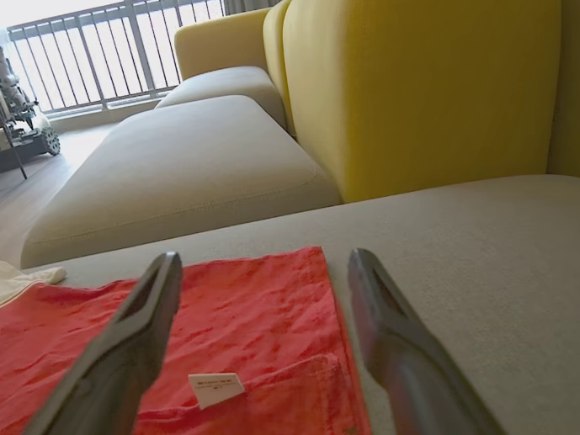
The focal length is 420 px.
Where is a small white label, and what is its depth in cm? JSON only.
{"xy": [218, 386], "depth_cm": 24.0}
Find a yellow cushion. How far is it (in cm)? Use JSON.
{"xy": [423, 27], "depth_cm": 52.4}
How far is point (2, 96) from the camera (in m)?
2.395
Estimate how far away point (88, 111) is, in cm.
336.7
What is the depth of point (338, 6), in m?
0.591
